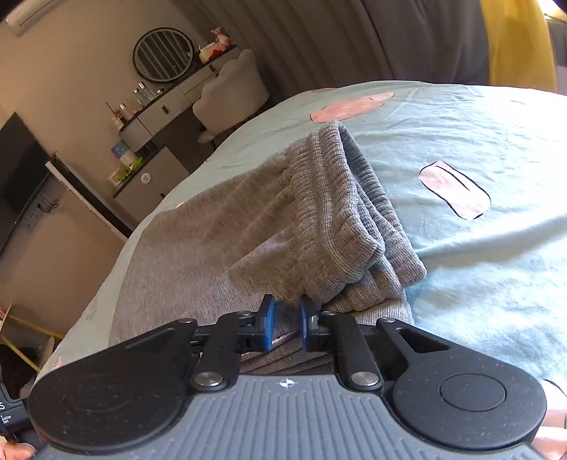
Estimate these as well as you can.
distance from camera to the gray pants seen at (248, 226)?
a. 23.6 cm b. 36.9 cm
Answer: a
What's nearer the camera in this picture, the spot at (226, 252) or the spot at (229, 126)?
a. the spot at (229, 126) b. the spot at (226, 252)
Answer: b
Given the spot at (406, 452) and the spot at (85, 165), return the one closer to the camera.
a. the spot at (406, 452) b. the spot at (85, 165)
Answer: a
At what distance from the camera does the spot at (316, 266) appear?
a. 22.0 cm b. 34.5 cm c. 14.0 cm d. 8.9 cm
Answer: c
